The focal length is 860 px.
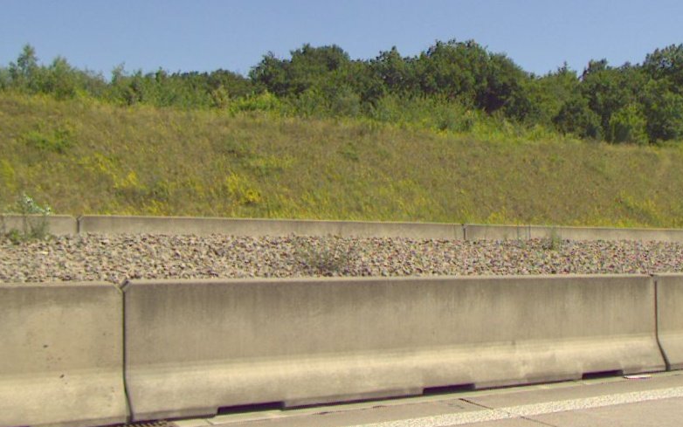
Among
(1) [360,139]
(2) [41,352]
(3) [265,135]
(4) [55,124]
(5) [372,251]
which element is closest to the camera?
(2) [41,352]

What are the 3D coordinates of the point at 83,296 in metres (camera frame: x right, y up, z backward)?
(-1.92, -0.59, -6.36)

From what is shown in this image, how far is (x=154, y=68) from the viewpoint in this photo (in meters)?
67.6

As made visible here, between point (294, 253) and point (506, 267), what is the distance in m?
2.70

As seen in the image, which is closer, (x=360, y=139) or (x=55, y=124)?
(x=55, y=124)

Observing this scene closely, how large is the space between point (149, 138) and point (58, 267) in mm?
28834

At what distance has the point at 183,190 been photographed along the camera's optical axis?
3320 cm

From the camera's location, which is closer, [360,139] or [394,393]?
[394,393]

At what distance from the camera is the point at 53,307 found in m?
6.26

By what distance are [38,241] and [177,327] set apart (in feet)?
9.66

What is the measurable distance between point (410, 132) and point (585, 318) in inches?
1439

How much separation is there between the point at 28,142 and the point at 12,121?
160cm

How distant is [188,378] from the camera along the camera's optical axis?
22.0 feet

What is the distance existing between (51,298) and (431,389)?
3.44 m

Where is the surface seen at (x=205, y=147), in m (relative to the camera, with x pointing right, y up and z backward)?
(-5.84, 2.74, -36.74)

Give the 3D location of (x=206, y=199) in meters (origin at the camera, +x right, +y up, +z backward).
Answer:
(-5.24, 0.51, -33.23)

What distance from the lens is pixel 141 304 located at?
6.60m

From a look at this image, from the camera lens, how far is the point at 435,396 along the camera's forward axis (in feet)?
25.0

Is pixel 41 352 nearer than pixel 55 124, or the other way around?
pixel 41 352

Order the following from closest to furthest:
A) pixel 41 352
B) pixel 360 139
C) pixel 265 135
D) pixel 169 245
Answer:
pixel 41 352 → pixel 169 245 → pixel 265 135 → pixel 360 139

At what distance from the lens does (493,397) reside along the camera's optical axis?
7.44 metres

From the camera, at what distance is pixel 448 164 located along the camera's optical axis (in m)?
43.5

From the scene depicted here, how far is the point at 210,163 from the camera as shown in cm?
3564
